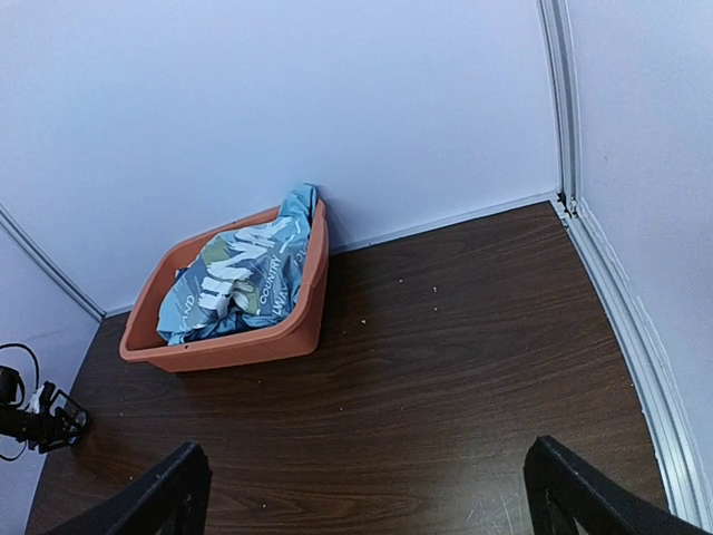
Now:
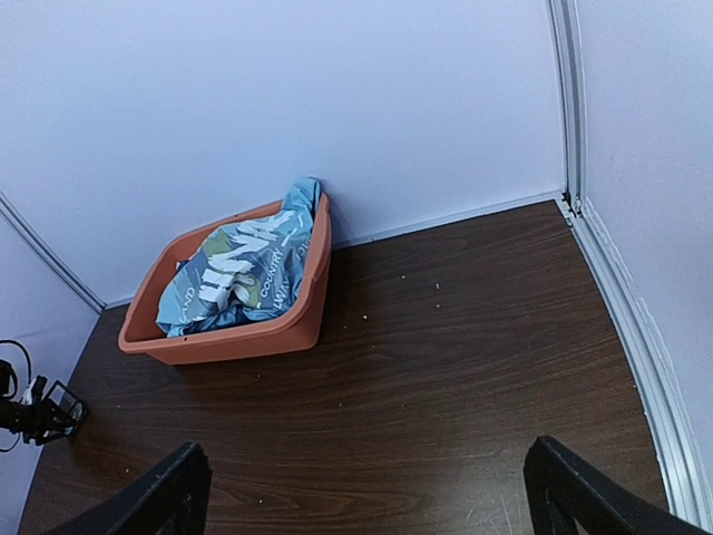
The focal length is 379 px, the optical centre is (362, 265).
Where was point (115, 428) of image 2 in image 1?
[118, 436]
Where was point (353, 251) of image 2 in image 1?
[351, 256]
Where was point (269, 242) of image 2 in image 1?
[266, 249]
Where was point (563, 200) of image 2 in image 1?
[558, 200]
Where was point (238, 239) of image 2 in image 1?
[237, 246]
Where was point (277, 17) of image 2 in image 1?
[271, 25]
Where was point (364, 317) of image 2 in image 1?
[363, 321]
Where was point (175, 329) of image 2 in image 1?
[176, 337]
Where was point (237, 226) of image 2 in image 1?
[235, 234]
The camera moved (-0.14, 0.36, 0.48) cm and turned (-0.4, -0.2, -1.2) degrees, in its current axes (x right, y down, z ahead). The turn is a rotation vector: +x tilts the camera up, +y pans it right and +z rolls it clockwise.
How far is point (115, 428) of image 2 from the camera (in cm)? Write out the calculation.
Same point in image 1: (118, 436)
Lens distortion: too large to triangulate
Estimated depth ≈ 55.0 cm
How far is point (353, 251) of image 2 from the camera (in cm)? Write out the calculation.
Same point in image 1: (351, 256)
Lens distortion: small
Corrected for the turn = (351, 256) rotated by (0.4, 0.2, 1.2) degrees = (353, 253)
Disparity in y = 253 − 251 = 2 px, too small to triangulate
Estimated depth ≈ 65.2 cm
